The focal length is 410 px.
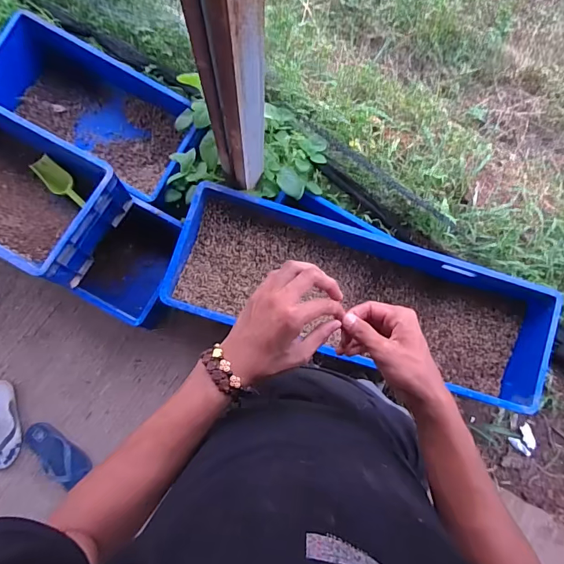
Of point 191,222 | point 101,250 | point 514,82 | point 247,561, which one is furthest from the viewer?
point 514,82

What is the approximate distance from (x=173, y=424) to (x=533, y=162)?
5.391ft

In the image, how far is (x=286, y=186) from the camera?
119.7 centimetres

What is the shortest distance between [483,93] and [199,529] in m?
1.789

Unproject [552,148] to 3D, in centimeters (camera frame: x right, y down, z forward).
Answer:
(102.0, -50.3, 154.5)

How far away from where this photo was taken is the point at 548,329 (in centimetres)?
108.2

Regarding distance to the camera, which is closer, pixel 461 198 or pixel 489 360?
pixel 489 360

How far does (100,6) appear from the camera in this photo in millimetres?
1366

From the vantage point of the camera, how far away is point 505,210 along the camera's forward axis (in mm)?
1354

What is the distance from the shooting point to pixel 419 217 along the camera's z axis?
4.639 ft

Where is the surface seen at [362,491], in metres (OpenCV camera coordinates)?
(0.058, 0.152, 0.296)

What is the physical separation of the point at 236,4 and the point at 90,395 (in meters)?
1.246

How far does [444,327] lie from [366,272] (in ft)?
0.934

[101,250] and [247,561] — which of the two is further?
[101,250]

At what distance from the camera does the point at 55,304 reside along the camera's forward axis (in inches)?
54.10

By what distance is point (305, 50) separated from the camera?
4.452 feet

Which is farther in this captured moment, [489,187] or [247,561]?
[489,187]

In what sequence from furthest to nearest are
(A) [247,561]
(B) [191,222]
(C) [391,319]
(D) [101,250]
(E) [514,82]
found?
(E) [514,82]
(D) [101,250]
(B) [191,222]
(C) [391,319]
(A) [247,561]

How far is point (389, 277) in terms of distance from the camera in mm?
1223

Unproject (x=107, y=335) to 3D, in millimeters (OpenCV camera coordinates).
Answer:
(-571, 175, 1360)

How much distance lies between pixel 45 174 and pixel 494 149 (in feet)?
5.056

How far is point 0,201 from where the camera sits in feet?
3.973

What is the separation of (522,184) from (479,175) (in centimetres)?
18.1
